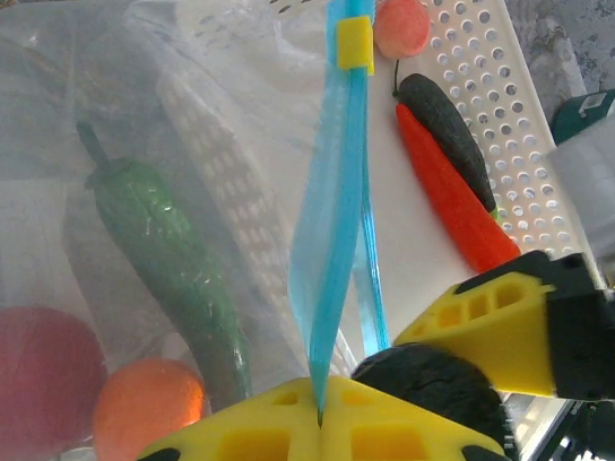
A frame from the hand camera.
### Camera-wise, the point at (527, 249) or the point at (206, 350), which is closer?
the point at (206, 350)

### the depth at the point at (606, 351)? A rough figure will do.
15 cm

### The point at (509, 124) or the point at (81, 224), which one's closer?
the point at (81, 224)

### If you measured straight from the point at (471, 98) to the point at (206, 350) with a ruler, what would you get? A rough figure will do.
29 cm

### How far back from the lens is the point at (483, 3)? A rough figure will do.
33 cm

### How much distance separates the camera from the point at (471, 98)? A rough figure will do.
37 cm

